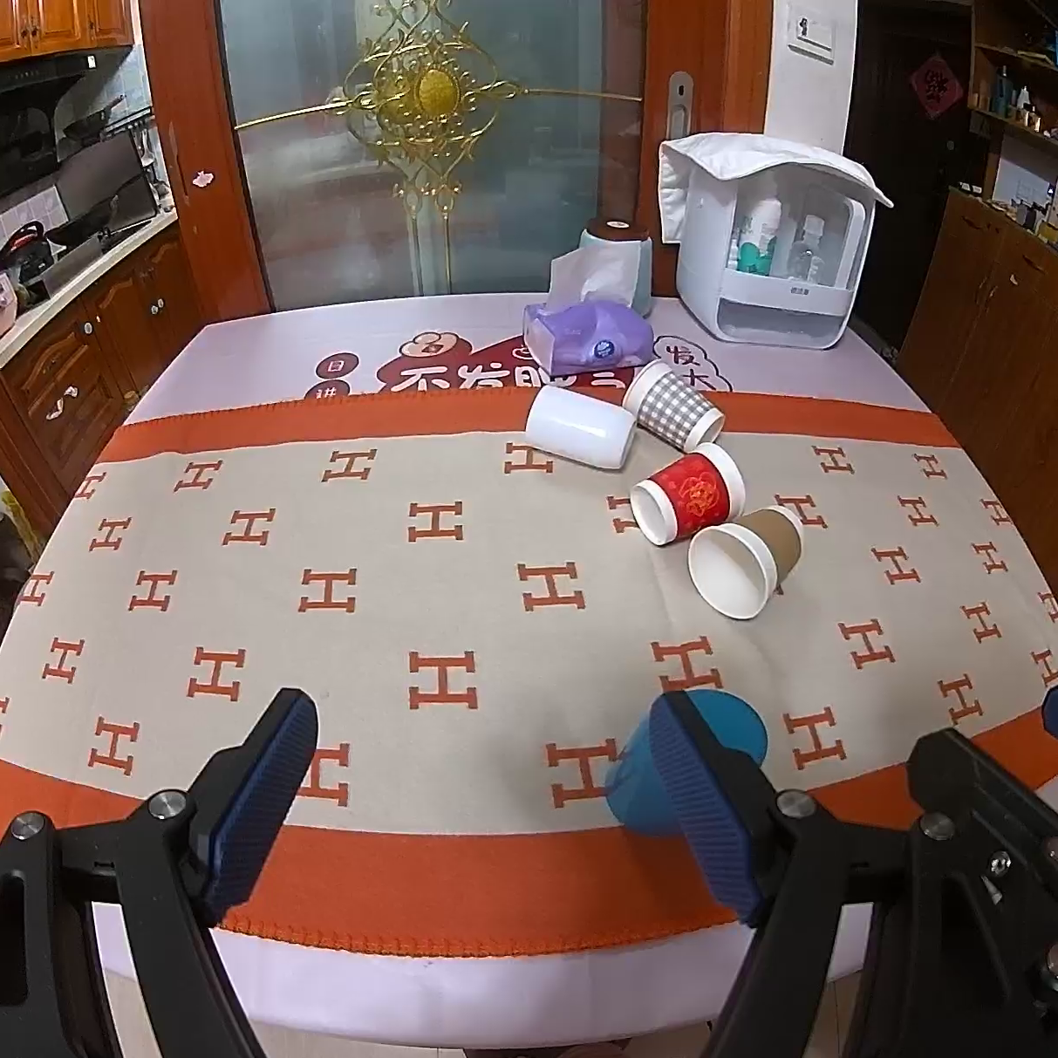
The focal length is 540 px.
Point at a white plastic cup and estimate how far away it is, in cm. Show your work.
Pixel: (589, 431)
Edge pixels: (529, 411), (630, 444)
Size in the image = √((630 − 529)² + (444 − 411)²) = 106 px
True size ≈ 10.3 cm
Distance from the camera = focal length × true size ÷ size in the image = 540 × 10.3 ÷ 106 = 52.5 cm
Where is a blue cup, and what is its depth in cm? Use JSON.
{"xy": [638, 797], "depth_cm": 28.5}
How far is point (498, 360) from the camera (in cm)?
68.1
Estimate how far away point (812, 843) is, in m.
0.067
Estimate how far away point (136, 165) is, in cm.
144.7
